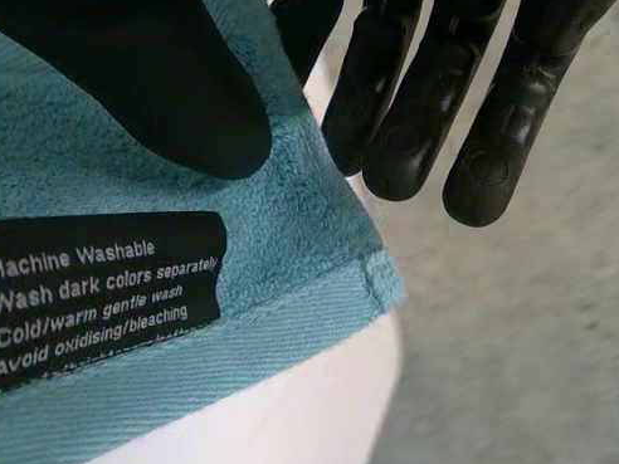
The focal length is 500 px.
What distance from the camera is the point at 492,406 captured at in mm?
589

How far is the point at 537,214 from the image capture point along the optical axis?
508 millimetres

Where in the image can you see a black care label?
(91, 293)

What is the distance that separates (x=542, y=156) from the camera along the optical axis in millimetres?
491

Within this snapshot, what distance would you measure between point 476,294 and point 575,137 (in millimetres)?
197

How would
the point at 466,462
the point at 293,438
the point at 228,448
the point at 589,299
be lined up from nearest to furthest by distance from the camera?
the point at 228,448 → the point at 293,438 → the point at 589,299 → the point at 466,462

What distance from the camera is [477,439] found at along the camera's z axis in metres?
0.608

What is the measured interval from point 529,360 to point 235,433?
1.338 ft

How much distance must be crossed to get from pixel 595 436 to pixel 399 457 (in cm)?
23.8

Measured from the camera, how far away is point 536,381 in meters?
0.561

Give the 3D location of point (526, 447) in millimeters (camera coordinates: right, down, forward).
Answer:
(258, 256, 588)

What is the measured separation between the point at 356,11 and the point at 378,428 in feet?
1.380

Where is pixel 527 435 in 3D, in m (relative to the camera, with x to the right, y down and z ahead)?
(0.258, 0.240, 0.583)

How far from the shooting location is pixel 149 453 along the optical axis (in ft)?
0.698

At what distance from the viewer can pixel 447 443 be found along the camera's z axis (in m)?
0.625

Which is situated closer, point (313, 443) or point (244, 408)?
point (244, 408)

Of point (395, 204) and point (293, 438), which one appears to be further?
point (395, 204)

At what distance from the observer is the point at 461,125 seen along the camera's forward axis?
20.08 inches
